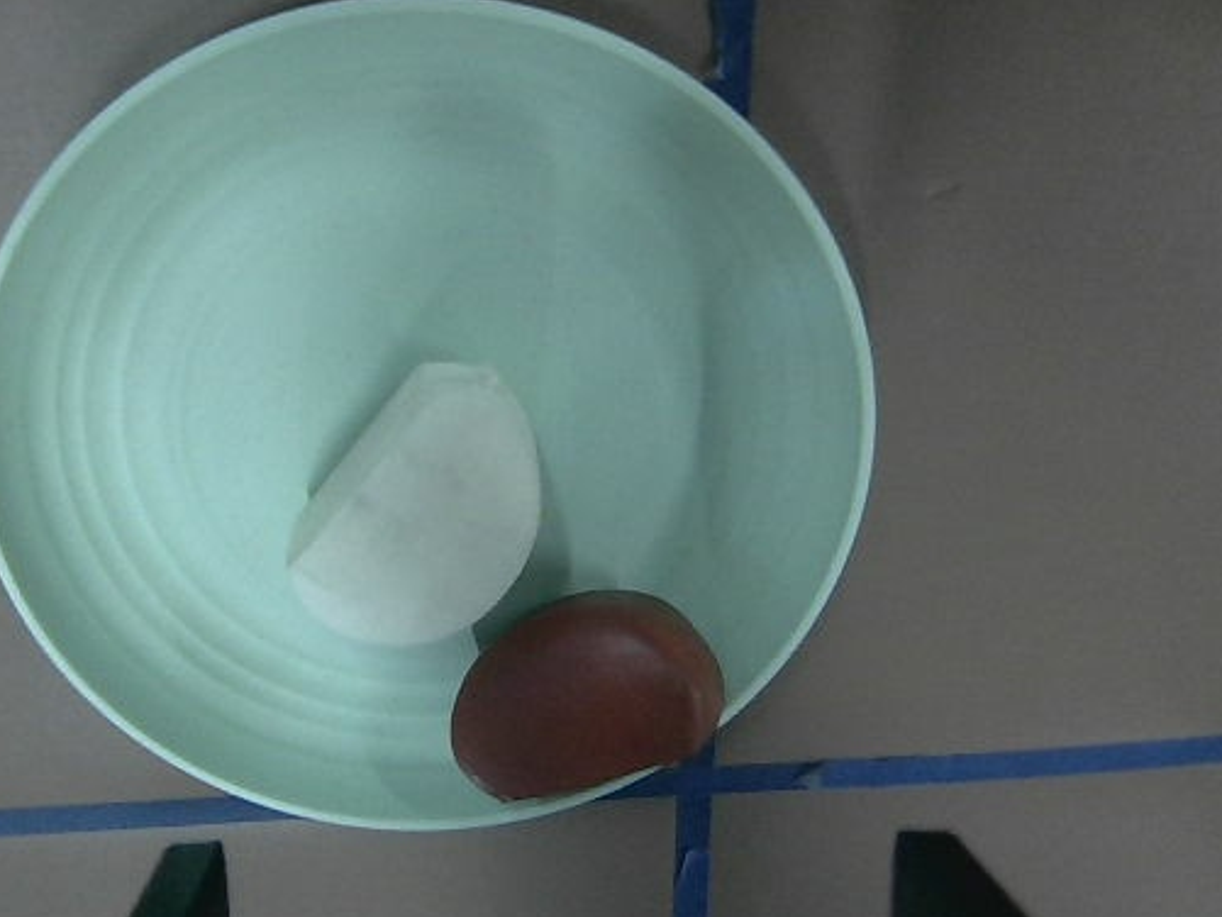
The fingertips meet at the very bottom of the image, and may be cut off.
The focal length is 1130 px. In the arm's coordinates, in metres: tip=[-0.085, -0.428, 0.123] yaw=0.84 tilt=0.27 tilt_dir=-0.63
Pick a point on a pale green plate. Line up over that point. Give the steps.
Pale green plate: pixel (352, 193)
Where the gripper would land: (513, 583)
Error right in the image ≈ -0.032 m
Error up in the image ≈ 0.078 m
Image right, in the arm's axes = (cos(yaw), sin(yaw)) = (cos(0.84), sin(0.84)) = (0.667, 0.745)
Image up, in the arm's axes = (-sin(yaw), cos(yaw)) = (-0.745, 0.667)
Move = error right × image right + error up × image up = -0.032 × (0.667, 0.745) + 0.078 × (-0.745, 0.667) = (-0.079, 0.028) m
Goal = tip + move = (-0.085, -0.428) + (-0.079, 0.028) = (-0.164, -0.400) m
Distance to move = √((-0.079)² + 0.028²) = 0.084 m
Lined up before the move (within 0.02 m)? 0.084 ≥ 0.02, so no
